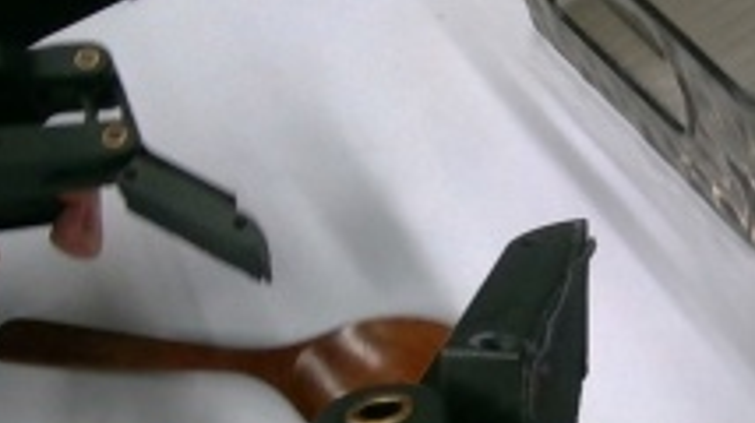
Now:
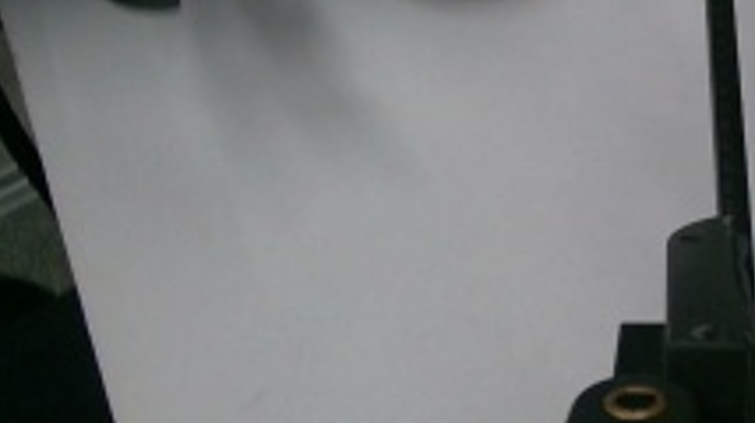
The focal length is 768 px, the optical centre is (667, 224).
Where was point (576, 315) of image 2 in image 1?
out of view
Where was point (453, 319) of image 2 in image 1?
out of view
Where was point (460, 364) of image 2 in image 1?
out of view
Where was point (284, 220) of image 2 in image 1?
out of view
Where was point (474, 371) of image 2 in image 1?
out of view
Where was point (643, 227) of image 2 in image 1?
out of view
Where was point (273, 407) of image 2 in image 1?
out of view
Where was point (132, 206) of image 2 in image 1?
out of view
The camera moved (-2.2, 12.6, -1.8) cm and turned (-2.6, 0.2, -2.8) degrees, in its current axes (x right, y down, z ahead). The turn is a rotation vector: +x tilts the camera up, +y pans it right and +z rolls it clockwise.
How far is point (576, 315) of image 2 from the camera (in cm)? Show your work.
Match in image 1: out of view, so can't triangulate
Depth ≈ 18.8 cm
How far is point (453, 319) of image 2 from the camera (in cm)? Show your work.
Match in image 1: out of view, so can't triangulate
Depth ≈ 19.1 cm
